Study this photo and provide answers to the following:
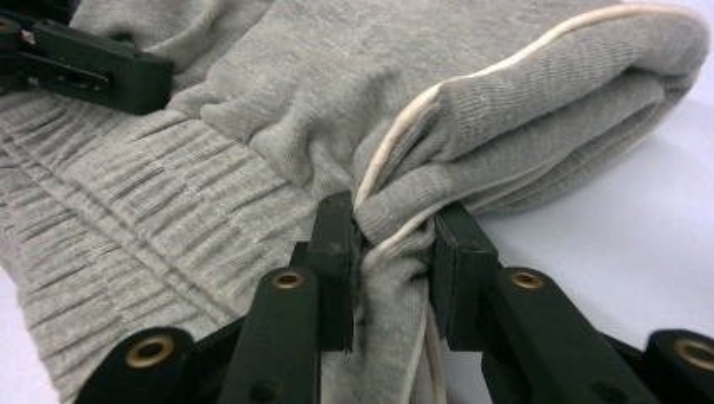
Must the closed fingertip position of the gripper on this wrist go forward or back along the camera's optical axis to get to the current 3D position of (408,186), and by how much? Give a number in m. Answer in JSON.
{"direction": "back", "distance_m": 0.036}

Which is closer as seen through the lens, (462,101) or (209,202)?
(462,101)

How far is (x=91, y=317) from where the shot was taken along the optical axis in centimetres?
8.2

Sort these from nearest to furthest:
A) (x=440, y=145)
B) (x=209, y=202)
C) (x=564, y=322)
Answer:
1. (x=564, y=322)
2. (x=440, y=145)
3. (x=209, y=202)

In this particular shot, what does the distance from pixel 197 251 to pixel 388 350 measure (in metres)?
0.052

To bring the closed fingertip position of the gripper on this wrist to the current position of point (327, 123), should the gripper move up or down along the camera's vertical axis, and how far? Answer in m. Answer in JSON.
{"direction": "up", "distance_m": 0.027}

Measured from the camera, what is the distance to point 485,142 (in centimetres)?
7.5

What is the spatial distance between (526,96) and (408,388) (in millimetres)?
60

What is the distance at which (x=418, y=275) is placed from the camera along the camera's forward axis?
0.264 feet

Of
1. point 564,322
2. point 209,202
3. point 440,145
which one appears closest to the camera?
point 564,322

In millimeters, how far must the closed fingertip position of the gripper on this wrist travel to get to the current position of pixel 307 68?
55

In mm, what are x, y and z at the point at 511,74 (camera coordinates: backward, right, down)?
(-71, 30, -25)

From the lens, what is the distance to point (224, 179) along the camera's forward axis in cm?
10.2

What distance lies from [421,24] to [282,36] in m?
0.055

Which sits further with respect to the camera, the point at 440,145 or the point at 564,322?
the point at 440,145

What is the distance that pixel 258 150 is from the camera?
0.108 meters

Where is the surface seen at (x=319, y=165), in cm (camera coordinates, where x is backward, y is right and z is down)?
(-9.8, -1.0, -1.0)

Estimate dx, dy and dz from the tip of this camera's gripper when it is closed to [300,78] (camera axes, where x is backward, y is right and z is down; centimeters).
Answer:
(0.0, -2.6, -4.4)

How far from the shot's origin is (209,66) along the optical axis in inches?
5.56

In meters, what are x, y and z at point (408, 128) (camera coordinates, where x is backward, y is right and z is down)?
(-0.077, 0.011, -0.015)

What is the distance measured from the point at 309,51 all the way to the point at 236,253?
2.87 inches

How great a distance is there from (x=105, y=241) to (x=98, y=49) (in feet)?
0.256

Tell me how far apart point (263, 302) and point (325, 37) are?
0.101 m

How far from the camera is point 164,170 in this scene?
0.340 ft

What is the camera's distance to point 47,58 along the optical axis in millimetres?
136

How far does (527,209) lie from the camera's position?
105 mm
